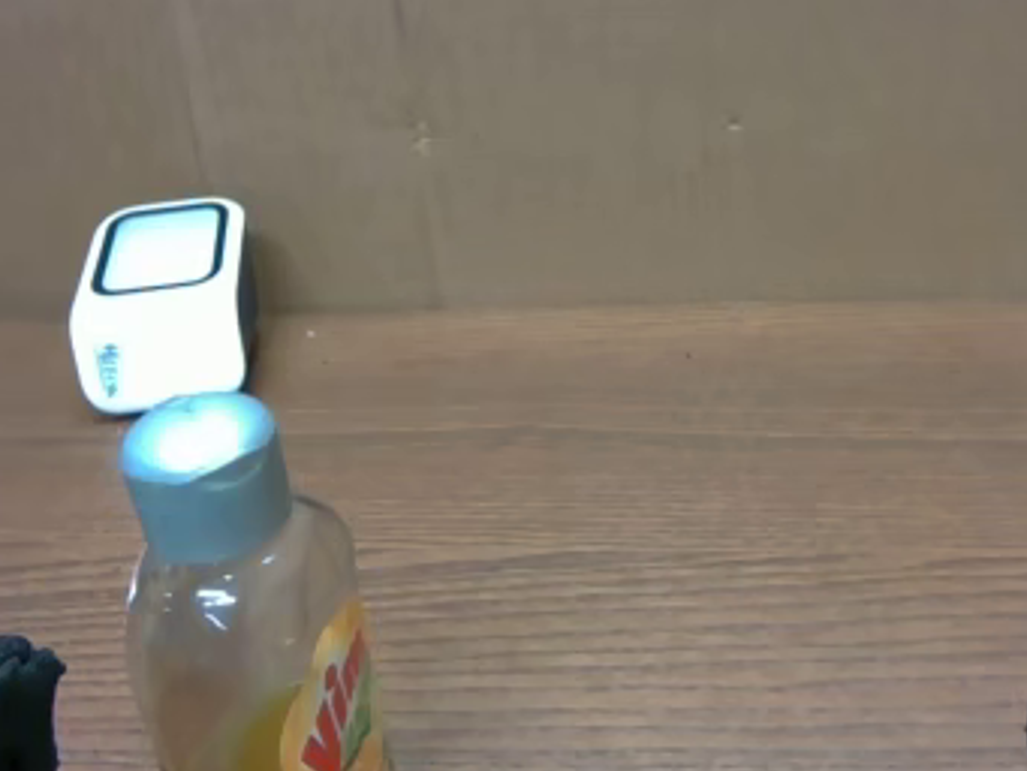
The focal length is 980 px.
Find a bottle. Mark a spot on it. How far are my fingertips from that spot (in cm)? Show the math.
Where the fingertips would meet: pixel (564, 691), depth ≈ 9.5 cm
Bottle: pixel (251, 664), depth ≈ 20.2 cm
Ahead = object depth − fingertip depth = 20.2 − 9.5 = 10.7 cm
Right of the fingertips ≈ -6.5 cm
Down from the fingertips ≈ 3.4 cm
Distance = √(ahead² + right² + down²) = √(10.7² + (-6.5)² + 3.4²) = 13.0 cm
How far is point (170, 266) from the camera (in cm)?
56.1
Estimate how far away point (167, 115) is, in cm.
62.8
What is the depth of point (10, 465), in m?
0.512
